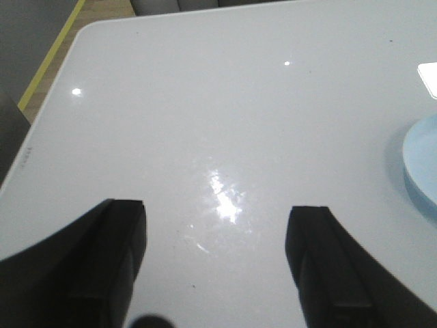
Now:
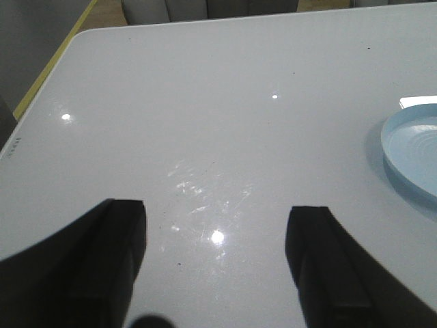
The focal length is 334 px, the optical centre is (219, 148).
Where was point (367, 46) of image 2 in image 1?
[389, 38]
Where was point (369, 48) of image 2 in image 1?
[391, 40]
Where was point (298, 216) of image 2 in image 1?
on the gripper
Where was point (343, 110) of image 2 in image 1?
[361, 115]
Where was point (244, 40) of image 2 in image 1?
[256, 32]
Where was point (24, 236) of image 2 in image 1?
hidden
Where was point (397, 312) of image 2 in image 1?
on the gripper
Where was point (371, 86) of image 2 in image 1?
[392, 86]
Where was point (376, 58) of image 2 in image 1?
[397, 52]
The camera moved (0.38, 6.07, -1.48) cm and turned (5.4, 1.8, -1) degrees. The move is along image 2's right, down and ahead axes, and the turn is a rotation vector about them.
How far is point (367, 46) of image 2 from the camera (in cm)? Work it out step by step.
In image 1: (389, 38)
Lens distortion: small
Corrected for the turn = (389, 38) rotated by (-5.4, -1.8, 1) degrees = (373, 76)
Parallax in y = 76 − 46 = 30 px
Pixels from centre = 76 − 148 = -72 px
Depth = (focal length × move down − pixels from centre × move ahead) ÷ parallax = (334 × 6.07 − (-72) × (-1.48)) ÷ 30 = (2027.38 − 106.56) ÷ 30 = 1920.82 ÷ 30 = 64.0 cm
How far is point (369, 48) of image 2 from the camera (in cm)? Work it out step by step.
In image 1: (391, 40)
Lens distortion: small
Corrected for the turn = (391, 40) rotated by (-5.4, -1.8, 1) degrees = (375, 78)
Parallax in y = 78 − 48 = 30 px
Pixels from centre = 78 − 148 = -70 px
Depth = (focal length × move down − pixels from centre × move ahead) ÷ parallax = (334 × 6.07 − (-70) × (-1.48)) ÷ 30 = (2027.38 − 103.6) ÷ 30 = 1923.78 ÷ 30 = 64.1 cm
